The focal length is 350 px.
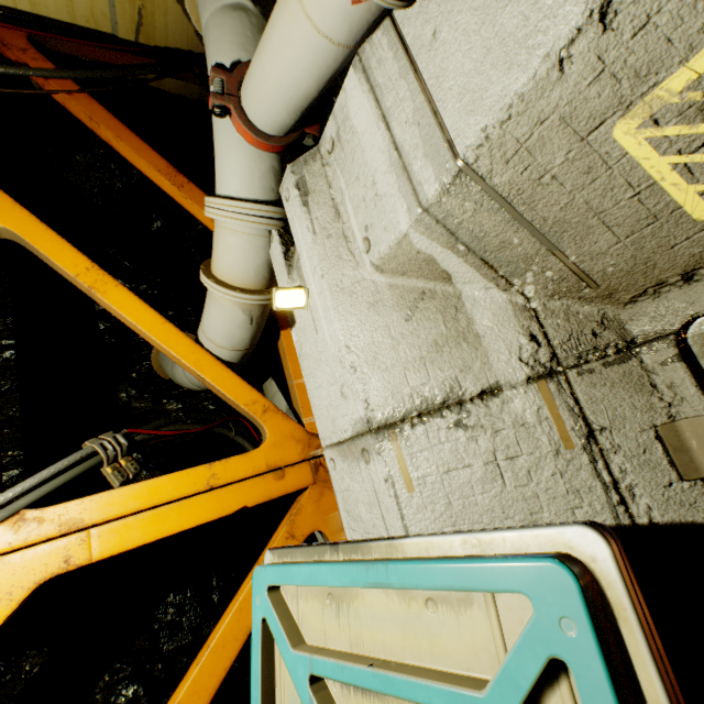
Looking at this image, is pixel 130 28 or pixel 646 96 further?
pixel 130 28

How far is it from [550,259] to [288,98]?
1.51 metres

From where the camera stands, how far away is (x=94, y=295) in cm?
276

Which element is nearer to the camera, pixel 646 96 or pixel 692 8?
pixel 692 8

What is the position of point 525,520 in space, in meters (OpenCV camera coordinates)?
(0.66, 0.65, 1.35)

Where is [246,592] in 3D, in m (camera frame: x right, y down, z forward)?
(-0.73, 1.67, 2.45)

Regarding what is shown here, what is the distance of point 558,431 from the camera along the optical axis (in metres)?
1.33

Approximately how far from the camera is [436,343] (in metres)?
1.57

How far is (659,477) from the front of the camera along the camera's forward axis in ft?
3.92

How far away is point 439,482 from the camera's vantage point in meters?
1.49

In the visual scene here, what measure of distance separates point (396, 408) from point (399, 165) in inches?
40.5

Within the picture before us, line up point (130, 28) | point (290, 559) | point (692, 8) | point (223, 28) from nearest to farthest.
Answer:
1. point (692, 8)
2. point (290, 559)
3. point (223, 28)
4. point (130, 28)

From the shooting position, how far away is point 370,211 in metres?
1.64

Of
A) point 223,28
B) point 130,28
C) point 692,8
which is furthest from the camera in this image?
point 130,28

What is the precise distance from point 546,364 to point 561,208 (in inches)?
22.5

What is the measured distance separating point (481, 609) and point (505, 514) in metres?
0.42

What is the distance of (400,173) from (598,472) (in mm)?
1356

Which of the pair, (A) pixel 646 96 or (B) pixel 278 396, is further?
(B) pixel 278 396

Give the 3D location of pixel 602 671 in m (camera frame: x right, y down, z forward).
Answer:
(0.55, 0.70, 0.77)

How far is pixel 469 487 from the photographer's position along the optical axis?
56.8 inches

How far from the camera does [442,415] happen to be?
59.8 inches

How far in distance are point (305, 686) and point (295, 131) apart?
2.81 metres

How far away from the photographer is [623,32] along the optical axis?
0.81 meters
